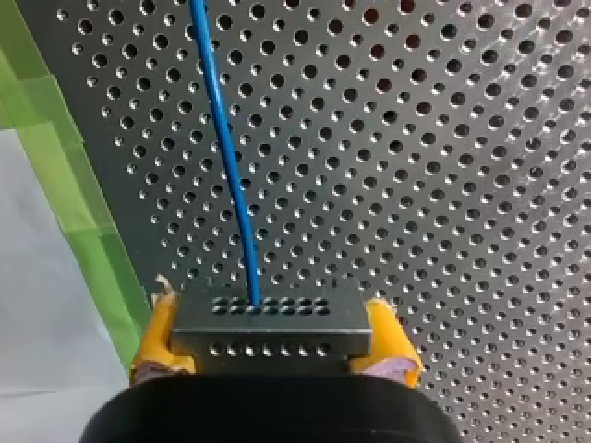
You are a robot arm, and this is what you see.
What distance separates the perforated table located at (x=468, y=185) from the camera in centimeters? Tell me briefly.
Depth: 37.5 centimeters.
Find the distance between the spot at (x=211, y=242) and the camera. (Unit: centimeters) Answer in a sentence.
I'd estimate 40.1 centimeters.
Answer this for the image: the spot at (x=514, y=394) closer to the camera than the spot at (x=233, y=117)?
No.
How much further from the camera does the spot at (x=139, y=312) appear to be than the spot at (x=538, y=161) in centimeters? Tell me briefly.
7.1 centimeters farther.
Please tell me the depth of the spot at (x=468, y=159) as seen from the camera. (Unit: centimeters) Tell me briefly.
36.5 centimeters from the camera.
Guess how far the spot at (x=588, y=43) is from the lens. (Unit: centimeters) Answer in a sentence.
That's 32.6 centimeters.
